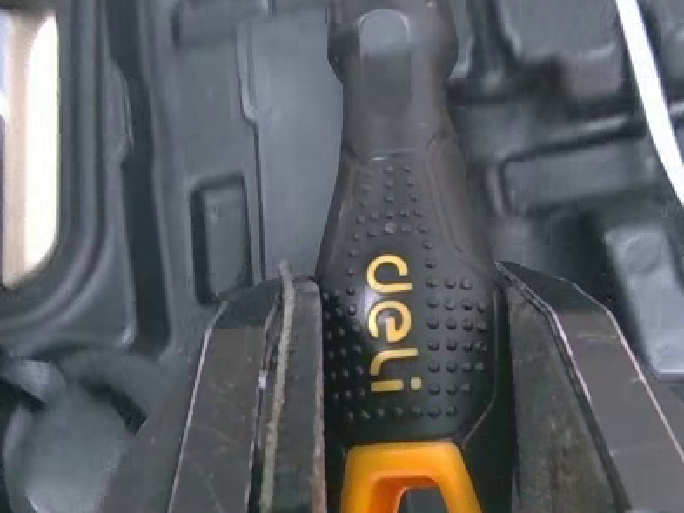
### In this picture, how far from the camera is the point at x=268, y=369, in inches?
approximately 2.7 inches

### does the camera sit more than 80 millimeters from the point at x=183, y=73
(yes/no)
yes

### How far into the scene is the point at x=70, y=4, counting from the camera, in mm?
approximately 157 millimeters

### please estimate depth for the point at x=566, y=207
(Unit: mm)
approximately 130 millimeters

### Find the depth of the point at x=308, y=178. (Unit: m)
approximately 0.138 meters

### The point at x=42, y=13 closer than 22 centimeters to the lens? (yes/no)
yes

